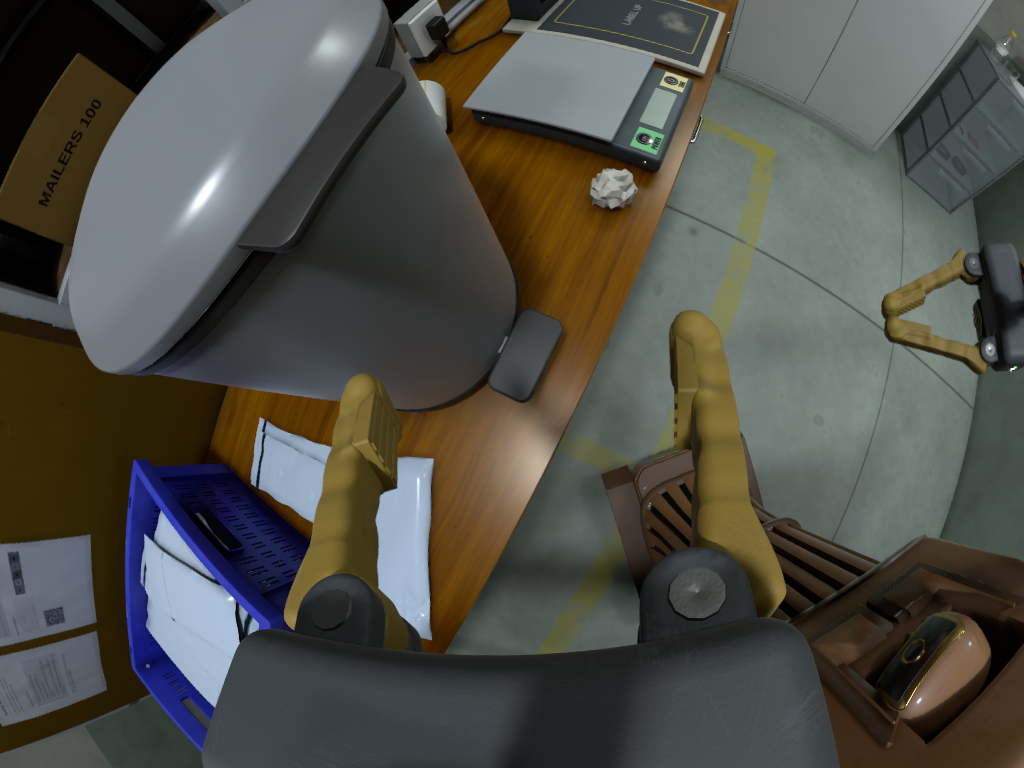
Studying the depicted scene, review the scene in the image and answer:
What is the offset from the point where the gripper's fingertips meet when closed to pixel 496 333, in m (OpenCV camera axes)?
(-0.019, -0.046, 0.237)

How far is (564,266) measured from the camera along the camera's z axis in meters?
0.443

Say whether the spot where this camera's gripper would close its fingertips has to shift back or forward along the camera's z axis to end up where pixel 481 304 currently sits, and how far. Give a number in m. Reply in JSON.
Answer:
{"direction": "forward", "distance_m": 0.170}

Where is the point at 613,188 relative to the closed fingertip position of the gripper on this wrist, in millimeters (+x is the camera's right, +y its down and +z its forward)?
(114, -226, 269)

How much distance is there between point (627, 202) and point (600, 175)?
5.0 centimetres

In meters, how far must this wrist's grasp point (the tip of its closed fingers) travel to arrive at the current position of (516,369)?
0.259

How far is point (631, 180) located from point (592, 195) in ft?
0.171

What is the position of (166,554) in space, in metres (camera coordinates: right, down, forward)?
(-0.436, 0.215, 0.317)

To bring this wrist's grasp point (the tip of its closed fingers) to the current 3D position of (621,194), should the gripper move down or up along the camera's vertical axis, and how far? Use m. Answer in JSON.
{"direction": "up", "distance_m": 0.219}

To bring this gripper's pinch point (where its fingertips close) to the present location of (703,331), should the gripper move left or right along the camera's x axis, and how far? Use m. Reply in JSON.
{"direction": "right", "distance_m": 0.053}

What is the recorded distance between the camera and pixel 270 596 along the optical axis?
0.316 m

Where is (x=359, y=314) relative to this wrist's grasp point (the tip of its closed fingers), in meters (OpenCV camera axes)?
(-0.080, -0.031, 0.044)

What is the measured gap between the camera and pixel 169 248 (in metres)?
0.085

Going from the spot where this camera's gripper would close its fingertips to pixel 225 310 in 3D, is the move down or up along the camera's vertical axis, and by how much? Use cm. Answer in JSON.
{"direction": "up", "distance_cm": 2.3}

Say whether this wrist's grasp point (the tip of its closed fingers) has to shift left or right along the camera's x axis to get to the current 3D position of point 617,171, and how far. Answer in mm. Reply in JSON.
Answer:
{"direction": "right", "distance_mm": 121}

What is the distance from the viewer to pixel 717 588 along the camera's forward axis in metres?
0.047

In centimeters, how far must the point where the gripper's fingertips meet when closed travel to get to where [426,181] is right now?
11.5

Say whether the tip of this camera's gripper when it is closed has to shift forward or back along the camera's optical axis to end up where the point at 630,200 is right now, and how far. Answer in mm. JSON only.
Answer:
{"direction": "forward", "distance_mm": 295}

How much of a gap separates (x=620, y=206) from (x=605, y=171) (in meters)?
0.048

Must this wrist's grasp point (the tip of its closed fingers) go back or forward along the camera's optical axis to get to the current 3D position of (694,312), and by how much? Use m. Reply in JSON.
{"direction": "back", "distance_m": 0.025}
